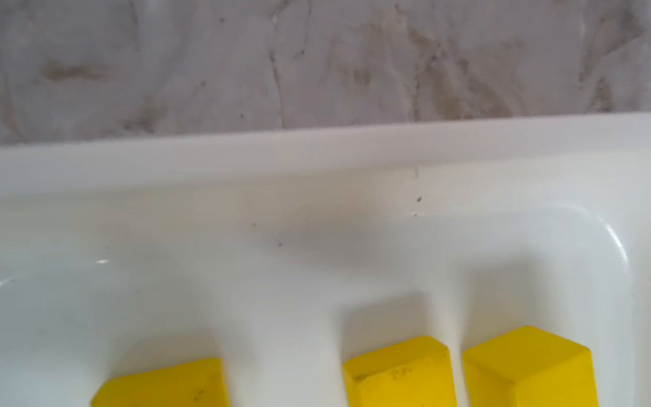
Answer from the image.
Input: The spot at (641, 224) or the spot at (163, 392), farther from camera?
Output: the spot at (641, 224)
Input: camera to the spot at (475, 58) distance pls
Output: approx. 0.135 m
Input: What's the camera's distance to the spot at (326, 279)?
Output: approx. 0.122 m
